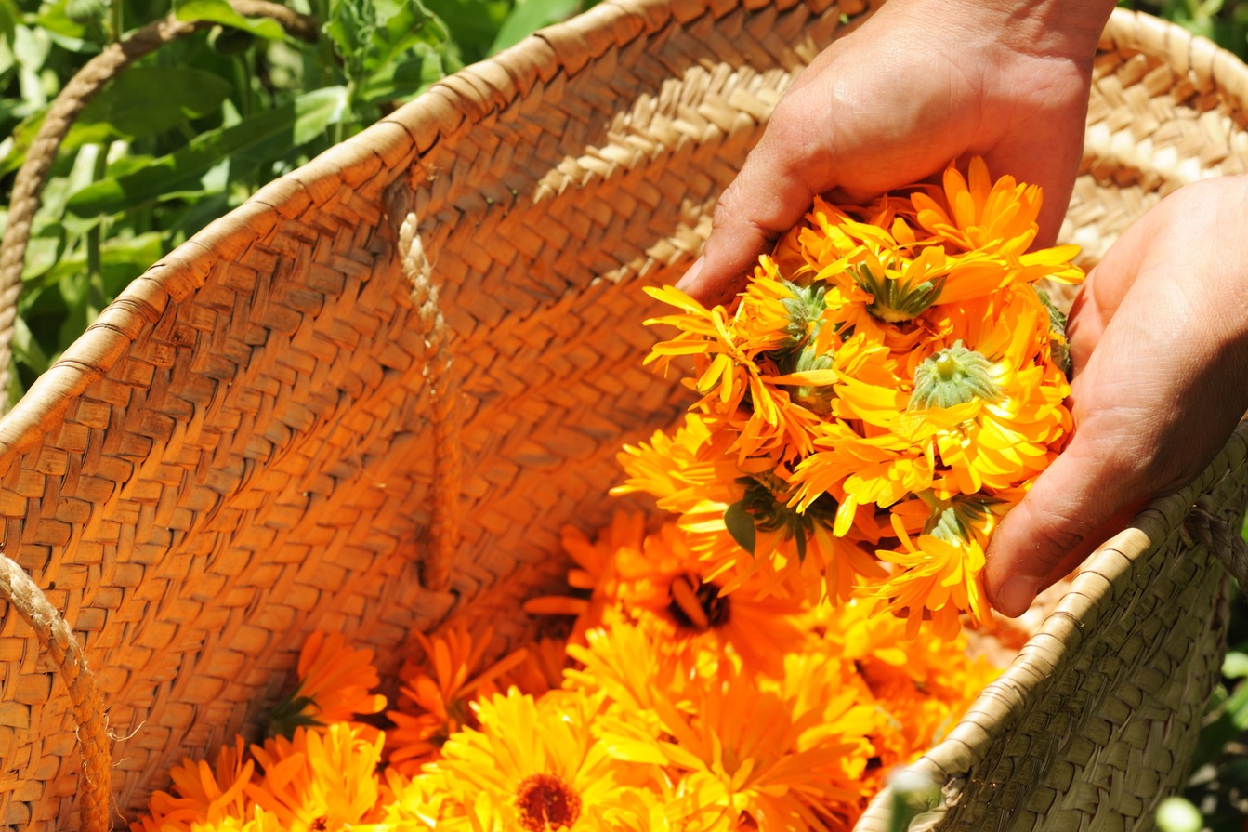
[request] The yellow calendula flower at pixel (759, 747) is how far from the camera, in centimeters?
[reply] 63.7 cm from the camera.
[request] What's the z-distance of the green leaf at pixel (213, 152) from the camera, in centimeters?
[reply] Close to 72.6 cm.
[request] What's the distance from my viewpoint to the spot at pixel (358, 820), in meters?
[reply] That's 0.642 m.
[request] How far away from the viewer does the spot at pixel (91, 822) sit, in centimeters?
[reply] I'd say 60.4 cm.
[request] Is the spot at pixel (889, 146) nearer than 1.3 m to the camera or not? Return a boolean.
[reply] True
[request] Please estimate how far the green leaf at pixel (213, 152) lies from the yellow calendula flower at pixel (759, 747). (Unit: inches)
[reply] Estimated: 12.0 in.
